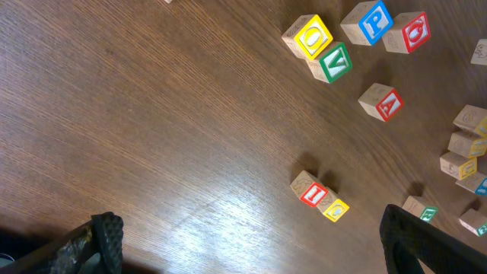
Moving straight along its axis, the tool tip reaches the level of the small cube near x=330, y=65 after 18.2 centimetres.
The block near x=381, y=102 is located 25.2 centimetres from the end effector's fingertips.
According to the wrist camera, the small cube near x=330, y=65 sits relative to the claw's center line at 2.8 centimetres up.
